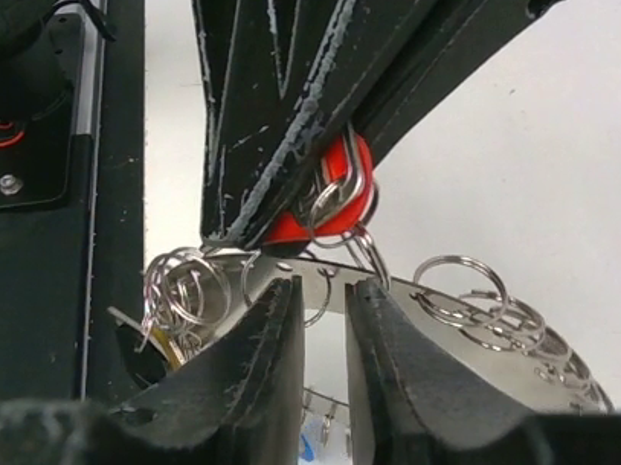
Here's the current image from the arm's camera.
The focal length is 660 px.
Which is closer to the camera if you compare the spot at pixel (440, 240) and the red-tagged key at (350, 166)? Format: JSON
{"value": "red-tagged key at (350, 166)"}
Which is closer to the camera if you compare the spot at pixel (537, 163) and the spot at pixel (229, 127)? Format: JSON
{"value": "spot at pixel (229, 127)"}
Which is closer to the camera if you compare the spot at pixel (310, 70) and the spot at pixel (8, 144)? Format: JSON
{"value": "spot at pixel (310, 70)"}
